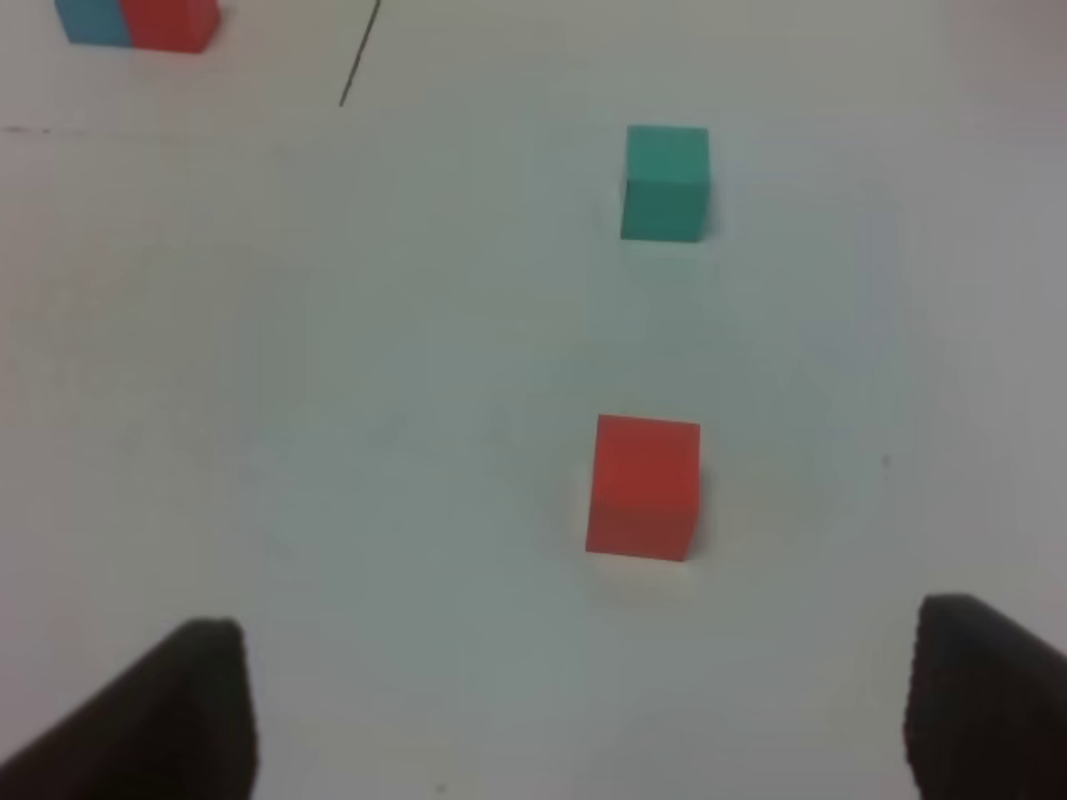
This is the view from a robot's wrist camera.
- the teal block @ (669,159) tip-to-tip length: 6 cm
- width across the red block @ (646,467): 4 cm
- the teal block @ (669,159) - width: 4 cm
- the teal block @ (669,159)/the red block @ (646,467) farther from lens: the teal block
